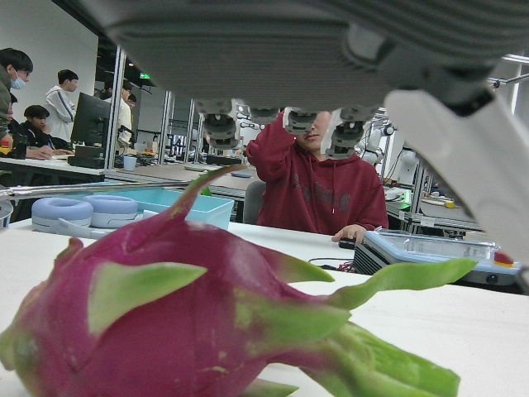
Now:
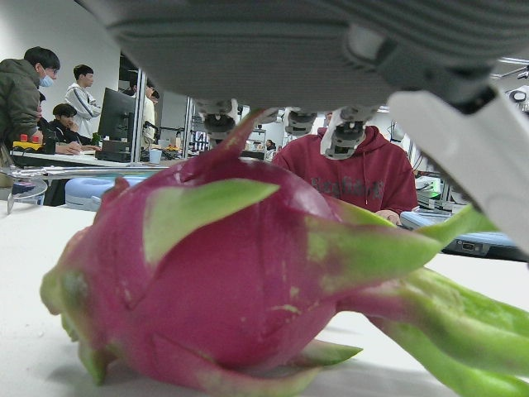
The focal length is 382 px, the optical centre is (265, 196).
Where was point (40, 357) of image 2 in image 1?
out of view
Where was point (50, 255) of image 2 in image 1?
[12, 288]
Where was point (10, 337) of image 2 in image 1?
out of view
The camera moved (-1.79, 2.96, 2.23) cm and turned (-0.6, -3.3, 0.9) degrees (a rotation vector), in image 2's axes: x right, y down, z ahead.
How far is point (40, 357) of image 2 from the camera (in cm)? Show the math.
In image 1: out of view, so can't triangulate
Estimated depth ≈ 17.7 cm
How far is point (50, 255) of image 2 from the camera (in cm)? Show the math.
In image 1: (12, 288)
Lens distortion: small
Corrected for the turn = (12, 288) rotated by (0.6, 3.3, -0.9) degrees = (44, 284)
Shift in y = 284 - 255 = 29 px
Pixels from centre = 284 - 196 = 88 px
Depth = (focal length × move down - pixels from centre × move ahead) / shift = (382 × 2.96 - 88 × 2.23) / 29 = (1130.72 - 196.24) / 29 = 934.48 / 29 = 32.2 cm
